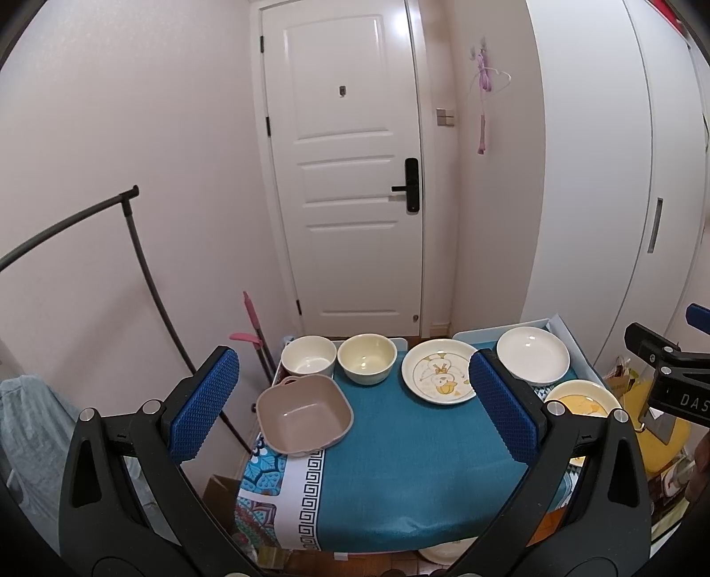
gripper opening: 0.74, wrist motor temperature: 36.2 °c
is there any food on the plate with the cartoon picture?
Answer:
no, just the printed picture
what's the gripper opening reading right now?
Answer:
0.74
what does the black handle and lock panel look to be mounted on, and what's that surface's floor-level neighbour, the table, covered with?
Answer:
the lock is on a white door, and the table seems to be covered with a smooth plastic or vinyl cloth.
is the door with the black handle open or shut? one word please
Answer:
shut
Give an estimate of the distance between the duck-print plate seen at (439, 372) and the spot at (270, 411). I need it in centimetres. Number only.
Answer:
35.5
